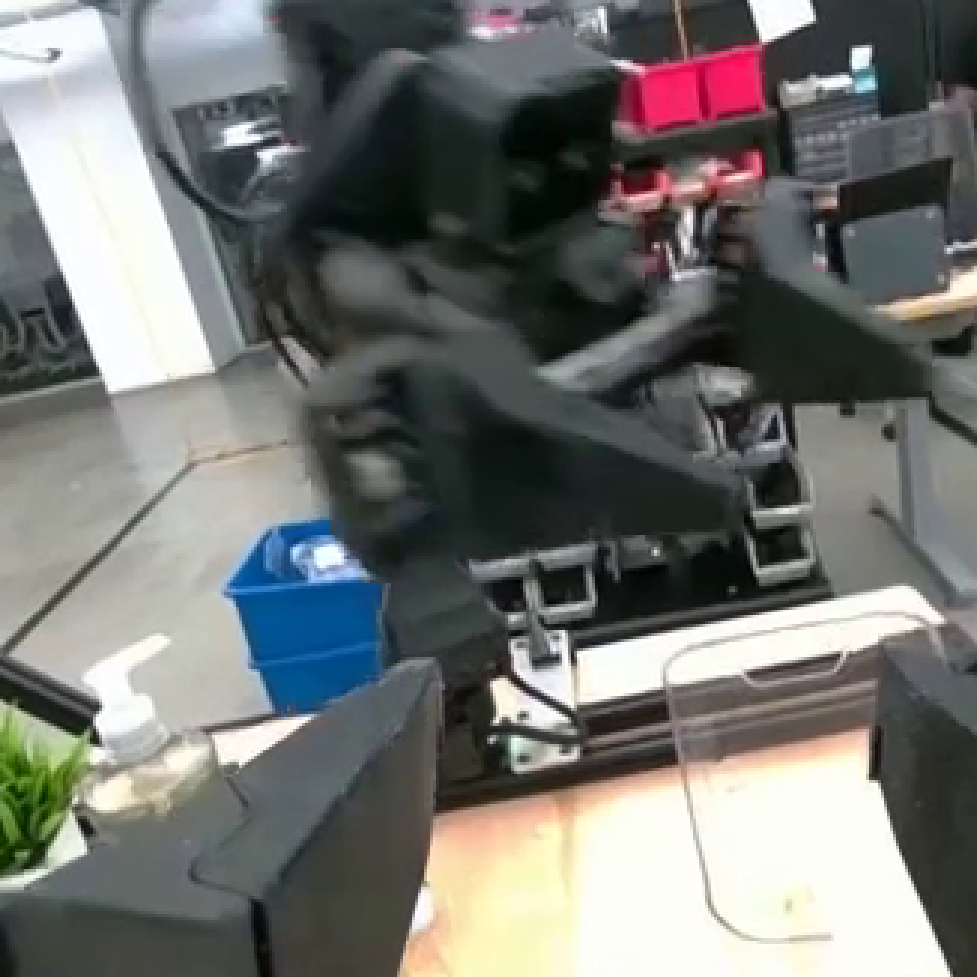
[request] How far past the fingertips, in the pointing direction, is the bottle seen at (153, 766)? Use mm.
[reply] 273 millimetres.
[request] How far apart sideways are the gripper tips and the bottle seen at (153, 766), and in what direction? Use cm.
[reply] 19.3 centimetres to the left.
